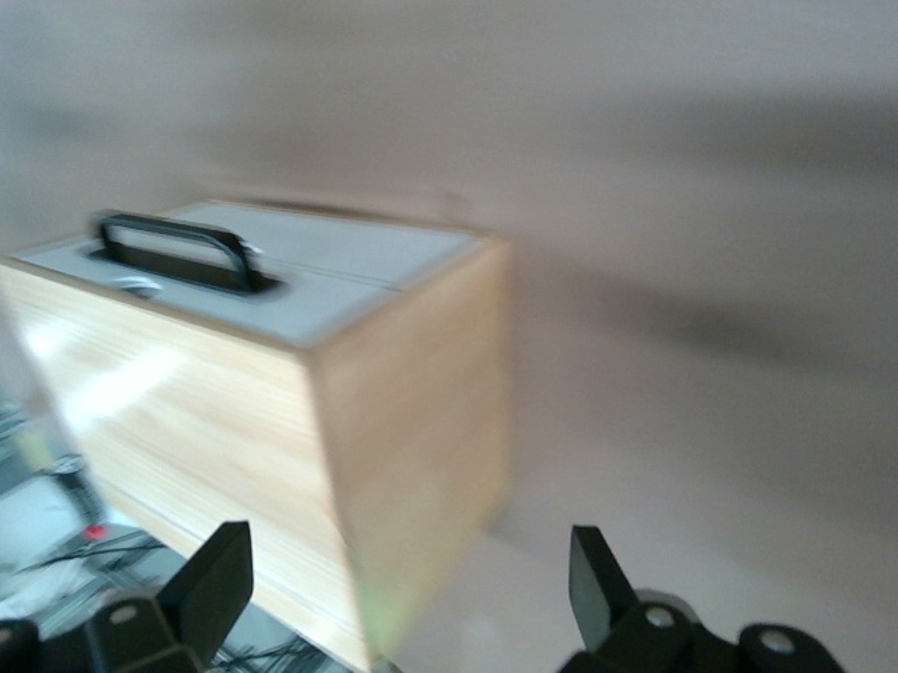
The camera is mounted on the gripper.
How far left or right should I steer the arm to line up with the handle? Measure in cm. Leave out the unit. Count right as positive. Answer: -16.0
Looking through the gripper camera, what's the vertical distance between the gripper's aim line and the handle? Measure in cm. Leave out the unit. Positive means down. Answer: -8.2
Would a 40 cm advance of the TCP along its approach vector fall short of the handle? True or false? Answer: false
